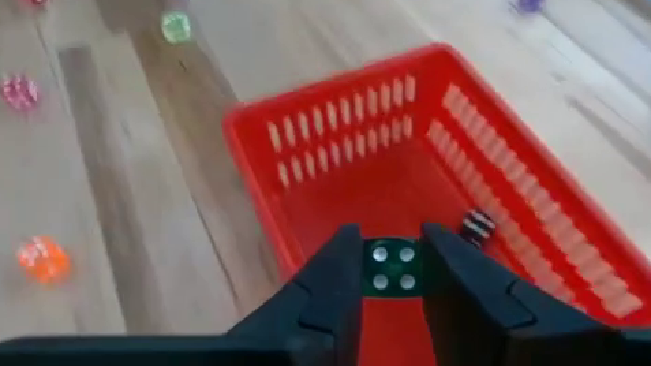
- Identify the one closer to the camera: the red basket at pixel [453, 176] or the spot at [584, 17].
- The red basket at pixel [453, 176] sits closer.
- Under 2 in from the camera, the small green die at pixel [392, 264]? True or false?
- false
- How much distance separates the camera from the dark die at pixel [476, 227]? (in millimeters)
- 201 mm, roughly.
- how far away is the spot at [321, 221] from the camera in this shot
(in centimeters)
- It's roughly 21.6 cm from the lens.
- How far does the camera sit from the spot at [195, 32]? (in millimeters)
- Its depth is about 293 mm.
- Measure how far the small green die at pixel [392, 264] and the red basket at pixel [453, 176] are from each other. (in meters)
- Roughly 0.137 m.
